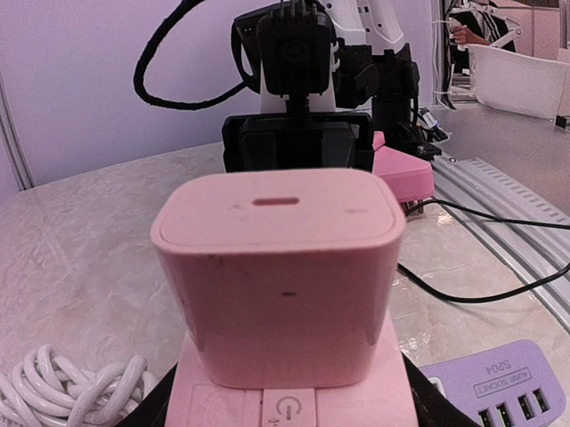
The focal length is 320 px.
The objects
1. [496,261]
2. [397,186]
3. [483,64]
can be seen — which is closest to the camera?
[496,261]

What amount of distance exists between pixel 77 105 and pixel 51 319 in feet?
1.730

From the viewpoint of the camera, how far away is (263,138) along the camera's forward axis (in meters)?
0.183

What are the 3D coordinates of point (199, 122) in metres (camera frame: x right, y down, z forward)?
(-0.180, -0.190, 0.617)

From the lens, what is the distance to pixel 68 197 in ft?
1.437

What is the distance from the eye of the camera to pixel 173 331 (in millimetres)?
197

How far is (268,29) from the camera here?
0.130 meters

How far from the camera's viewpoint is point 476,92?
2.159 feet

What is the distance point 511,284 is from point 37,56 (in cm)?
85.4

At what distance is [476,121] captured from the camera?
542mm

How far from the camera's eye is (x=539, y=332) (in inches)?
5.90

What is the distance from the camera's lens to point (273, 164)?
0.173m

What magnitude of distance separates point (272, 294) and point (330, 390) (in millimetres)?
33

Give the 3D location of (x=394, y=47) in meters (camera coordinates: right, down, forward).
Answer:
(0.154, -0.235, 0.384)

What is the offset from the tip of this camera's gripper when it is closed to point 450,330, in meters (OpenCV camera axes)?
(0.103, 0.023, 0.077)

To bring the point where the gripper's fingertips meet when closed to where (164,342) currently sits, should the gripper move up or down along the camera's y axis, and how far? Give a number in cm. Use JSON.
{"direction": "down", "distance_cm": 3.6}

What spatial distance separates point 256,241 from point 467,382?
0.130 metres

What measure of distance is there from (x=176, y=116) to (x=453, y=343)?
617mm

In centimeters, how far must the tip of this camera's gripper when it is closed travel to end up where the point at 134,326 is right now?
15.8

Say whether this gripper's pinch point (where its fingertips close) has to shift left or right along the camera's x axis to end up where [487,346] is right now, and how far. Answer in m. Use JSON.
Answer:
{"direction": "right", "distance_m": 0.122}

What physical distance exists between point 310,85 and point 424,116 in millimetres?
419

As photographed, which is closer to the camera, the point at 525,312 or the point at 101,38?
the point at 525,312

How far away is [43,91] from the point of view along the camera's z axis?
508 millimetres

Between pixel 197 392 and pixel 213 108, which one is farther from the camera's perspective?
pixel 213 108

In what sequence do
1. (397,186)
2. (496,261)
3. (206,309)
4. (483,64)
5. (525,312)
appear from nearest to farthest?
(206,309), (525,312), (496,261), (397,186), (483,64)

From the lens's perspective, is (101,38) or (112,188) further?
(101,38)

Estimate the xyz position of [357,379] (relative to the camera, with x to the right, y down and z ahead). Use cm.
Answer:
(1.6, 3.7, 6.2)
